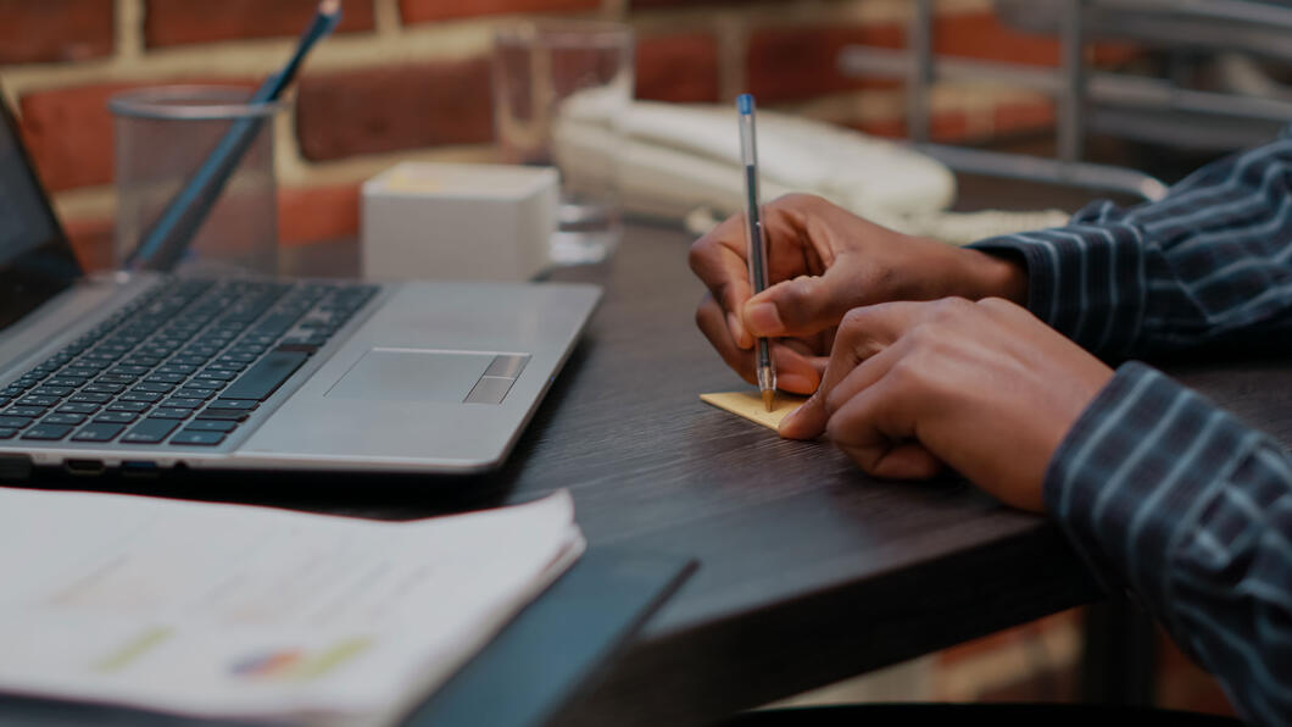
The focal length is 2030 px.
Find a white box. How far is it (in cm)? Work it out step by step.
Position in the image: (457, 221)
Edges: (362, 227), (553, 216)
Span in the image = sqrt((553 - 362)^2 + (227 - 216)^2) = 191 px
True span: about 10.0 cm
Distance = focal length * true span / span in the image = 2030 * 10.0 / 191 = 106.3 cm
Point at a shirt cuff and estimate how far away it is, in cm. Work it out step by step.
Position in the image: (1140, 477)
Edges: (1103, 578), (1176, 384)
Span in the image = sqrt((1176 - 1103)^2 + (578 - 384)^2) = 207 px
True span: about 7.6 cm
Distance = focal length * true span / span in the image = 2030 * 7.6 / 207 = 74.5 cm
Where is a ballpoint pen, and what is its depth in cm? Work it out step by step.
Position in the image: (756, 240)
Edges: (744, 93), (769, 409)
Span in the image = sqrt((769 - 744)^2 + (409 - 93)^2) = 317 px
True span: about 13.7 cm
Distance = focal length * true span / span in the image = 2030 * 13.7 / 317 = 87.7 cm
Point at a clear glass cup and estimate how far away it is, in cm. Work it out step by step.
Position in the image: (567, 120)
Edges: (552, 21), (590, 261)
Span in the image = sqrt((590 - 552)^2 + (261 - 21)^2) = 243 px
True span: about 13.9 cm
Distance = focal length * true span / span in the image = 2030 * 13.9 / 243 = 116.1 cm
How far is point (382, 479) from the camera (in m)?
0.78
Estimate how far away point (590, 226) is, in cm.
116.8
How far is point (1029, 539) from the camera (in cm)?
76.1
